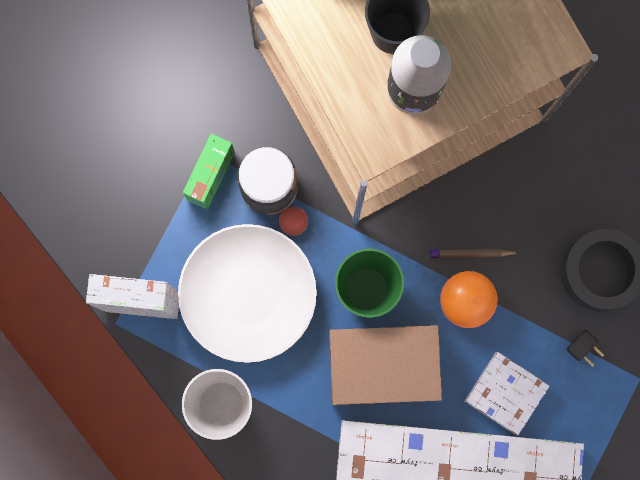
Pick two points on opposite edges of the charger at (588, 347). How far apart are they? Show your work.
Actual span ≈ 3.8 cm
Endpoints: (577, 360), (596, 340)
Span in pixels = √((596 - 577)² + (360 - 340)²) = 28 px
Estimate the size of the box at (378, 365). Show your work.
Actual span ≈ 14.1 cm
Endpoints: (331, 367), (439, 363)
Span in pixels = √((439 - 331)² + (367 - 363)²) = 108 px
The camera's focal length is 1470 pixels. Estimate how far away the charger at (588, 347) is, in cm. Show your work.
Distance = focal length × actual span / span in pixels = 1470 × 3.8 / 28 = 199.5 cm
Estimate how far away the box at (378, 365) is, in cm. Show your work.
Distance = focal length × actual span / span in pixels = 1470 × 14.1 / 108 = 191.9 cm
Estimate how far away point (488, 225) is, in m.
2.019
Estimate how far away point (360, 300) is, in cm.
200.3
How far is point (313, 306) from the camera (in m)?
1.958
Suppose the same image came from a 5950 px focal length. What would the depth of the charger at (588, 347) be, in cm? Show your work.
Distance = focal length × actual span / span in pixels = 5950 × 3.8 / 28 = 807.5 cm
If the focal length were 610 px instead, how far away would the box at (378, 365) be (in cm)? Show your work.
Distance = focal length × actual span / span in pixels = 610 × 14.1 / 108 = 79.6 cm
